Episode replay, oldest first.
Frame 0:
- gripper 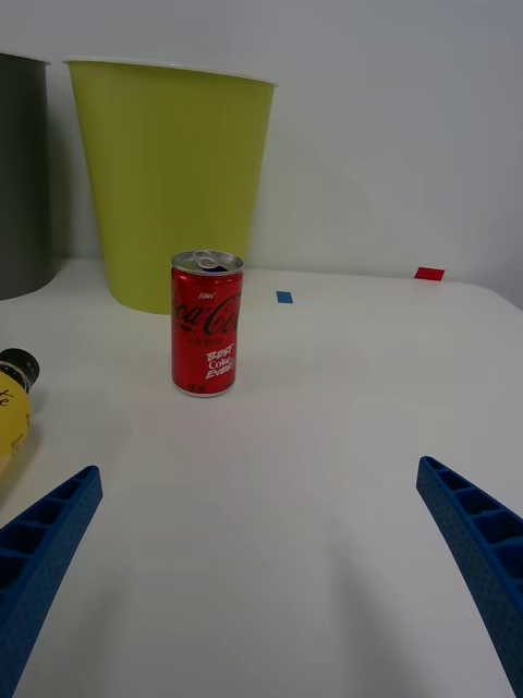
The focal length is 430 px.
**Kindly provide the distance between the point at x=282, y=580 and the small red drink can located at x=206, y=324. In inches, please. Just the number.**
6.7

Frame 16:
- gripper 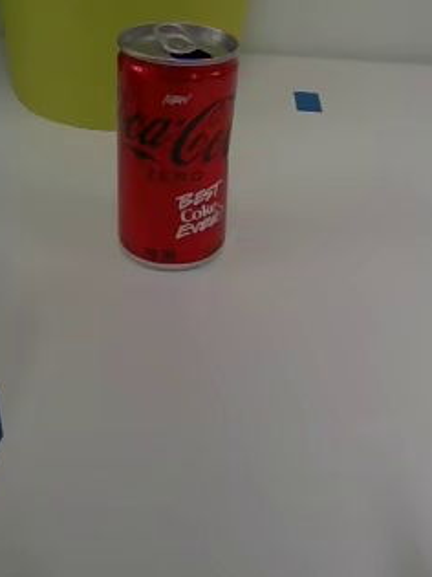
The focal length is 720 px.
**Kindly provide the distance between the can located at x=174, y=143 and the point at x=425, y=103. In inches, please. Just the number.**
12.1

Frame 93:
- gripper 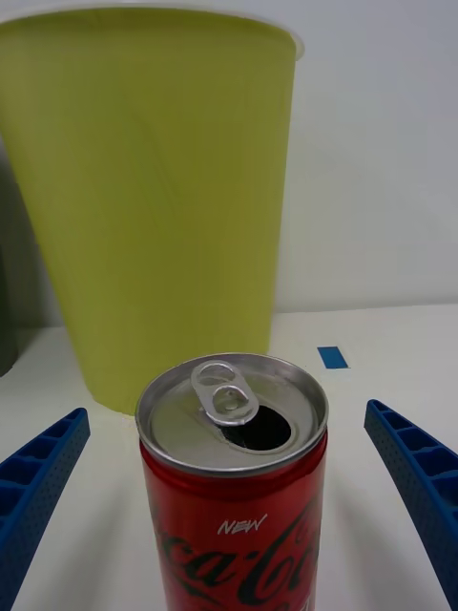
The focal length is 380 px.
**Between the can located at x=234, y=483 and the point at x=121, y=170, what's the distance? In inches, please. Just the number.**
6.4

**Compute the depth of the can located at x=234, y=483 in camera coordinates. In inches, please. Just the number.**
3.2

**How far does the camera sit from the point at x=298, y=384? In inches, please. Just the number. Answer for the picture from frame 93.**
4.3

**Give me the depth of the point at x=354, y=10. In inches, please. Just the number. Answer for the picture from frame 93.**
12.4

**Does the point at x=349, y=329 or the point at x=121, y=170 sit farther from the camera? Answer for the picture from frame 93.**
point at x=349, y=329

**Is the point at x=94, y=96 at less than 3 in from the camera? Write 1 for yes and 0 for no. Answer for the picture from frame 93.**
0

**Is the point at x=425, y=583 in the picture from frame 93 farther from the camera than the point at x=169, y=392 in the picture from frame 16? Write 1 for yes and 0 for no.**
0

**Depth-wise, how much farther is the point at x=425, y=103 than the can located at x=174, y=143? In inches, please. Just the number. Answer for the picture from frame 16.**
9.3

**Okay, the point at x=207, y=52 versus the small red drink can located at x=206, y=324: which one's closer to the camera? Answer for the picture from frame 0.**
small red drink can located at x=206, y=324

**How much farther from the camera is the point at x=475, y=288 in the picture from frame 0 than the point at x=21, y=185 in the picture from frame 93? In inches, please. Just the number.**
17.0

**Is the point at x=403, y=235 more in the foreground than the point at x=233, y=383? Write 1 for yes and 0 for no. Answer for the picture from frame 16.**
0

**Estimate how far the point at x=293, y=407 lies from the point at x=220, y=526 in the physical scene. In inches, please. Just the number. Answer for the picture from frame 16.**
2.3

